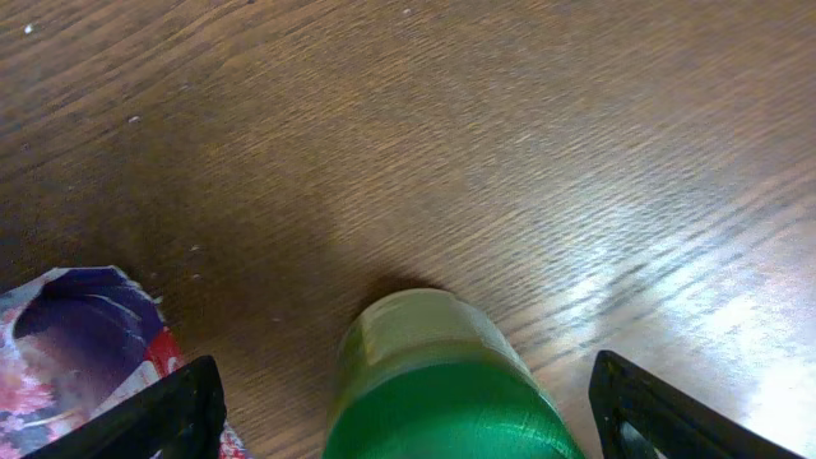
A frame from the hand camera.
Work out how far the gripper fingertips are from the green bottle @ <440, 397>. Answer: The green bottle @ <440, 397> is 1.3 centimeters away.
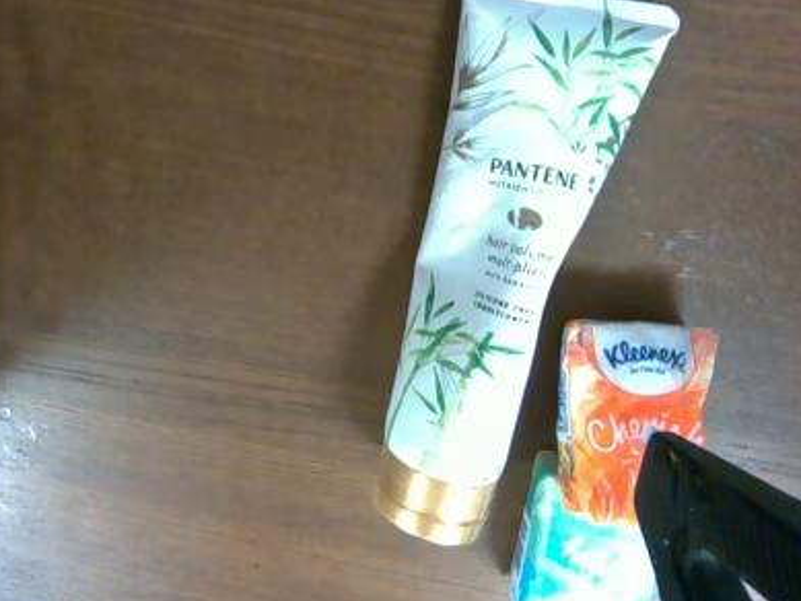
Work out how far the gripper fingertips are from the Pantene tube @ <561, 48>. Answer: The Pantene tube @ <561, 48> is 19.2 centimeters away.
